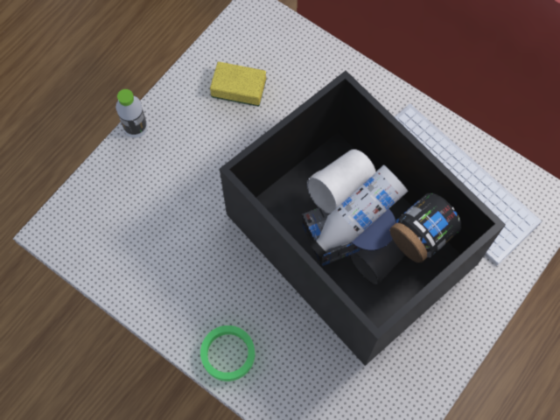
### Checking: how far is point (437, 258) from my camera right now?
About 1.66 m from the camera.

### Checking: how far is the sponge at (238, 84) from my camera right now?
About 1.76 m from the camera.

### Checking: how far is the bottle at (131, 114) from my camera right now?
About 1.67 m from the camera.

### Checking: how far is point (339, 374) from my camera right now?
About 1.58 m from the camera.

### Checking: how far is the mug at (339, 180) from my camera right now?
About 1.51 m from the camera.

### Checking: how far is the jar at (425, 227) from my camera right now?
About 1.48 m from the camera.

